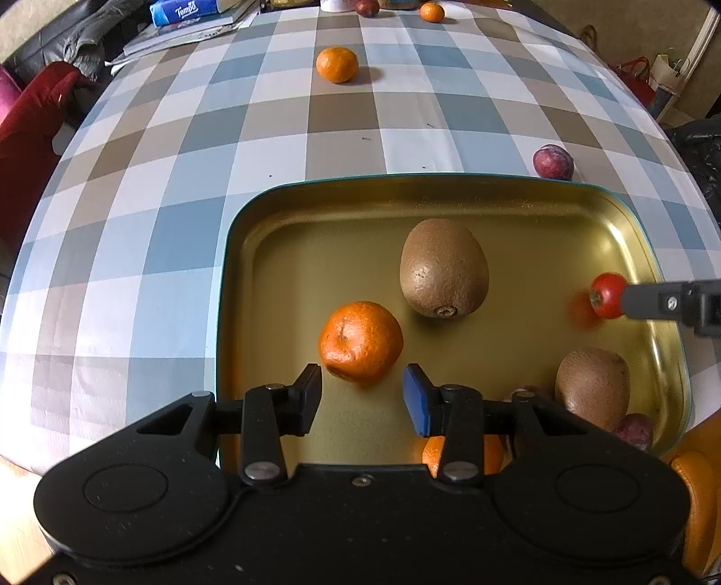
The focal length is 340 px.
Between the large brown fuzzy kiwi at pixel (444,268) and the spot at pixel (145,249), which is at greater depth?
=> The spot at pixel (145,249)
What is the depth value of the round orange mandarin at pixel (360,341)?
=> Roughly 16.4 cm
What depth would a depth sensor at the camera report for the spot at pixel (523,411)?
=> Roughly 8.4 cm
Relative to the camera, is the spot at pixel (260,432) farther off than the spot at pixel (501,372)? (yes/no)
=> No
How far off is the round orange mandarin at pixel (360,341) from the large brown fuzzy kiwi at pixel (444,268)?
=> Roughly 5.7 cm
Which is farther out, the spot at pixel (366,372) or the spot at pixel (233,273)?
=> The spot at pixel (233,273)
